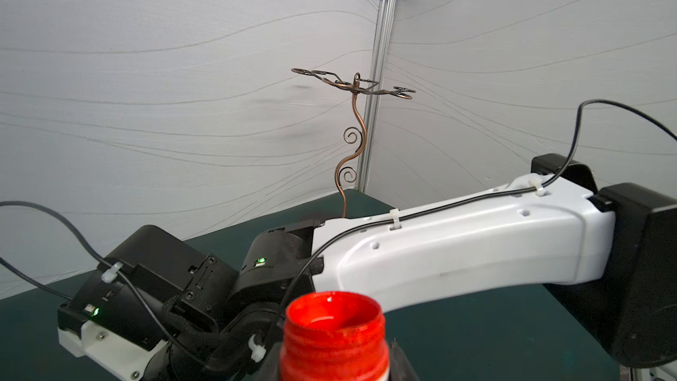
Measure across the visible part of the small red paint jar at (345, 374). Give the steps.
True size ≈ 3.0 cm
Edges: (280, 374), (388, 374)
Size in pixels = 388 - 280 = 108 px
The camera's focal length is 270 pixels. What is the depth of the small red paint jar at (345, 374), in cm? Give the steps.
Distance from the camera = focal length * true size / size in pixels = 270 * 3.0 / 108 = 7.5 cm
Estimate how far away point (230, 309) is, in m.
0.176
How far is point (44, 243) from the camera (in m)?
0.425
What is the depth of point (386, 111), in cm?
83.9
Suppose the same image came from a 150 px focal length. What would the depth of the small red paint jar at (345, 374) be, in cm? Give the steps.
Distance from the camera = focal length * true size / size in pixels = 150 * 3.0 / 108 = 4.2 cm
